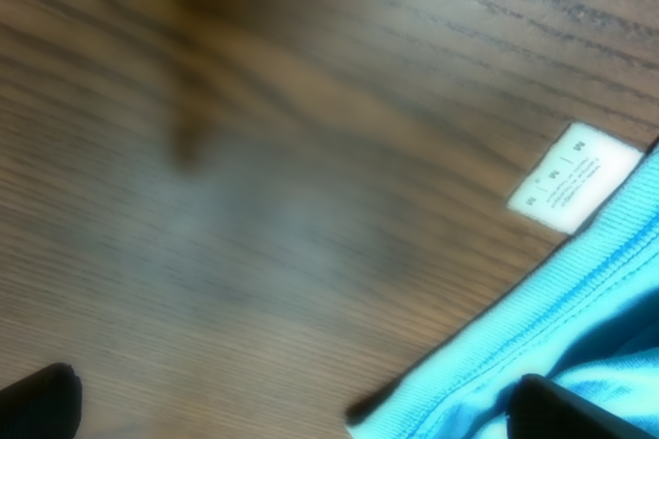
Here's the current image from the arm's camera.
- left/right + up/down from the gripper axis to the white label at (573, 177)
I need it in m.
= 0.073 right; 0.033 up
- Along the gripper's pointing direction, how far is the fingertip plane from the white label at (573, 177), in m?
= 0.041
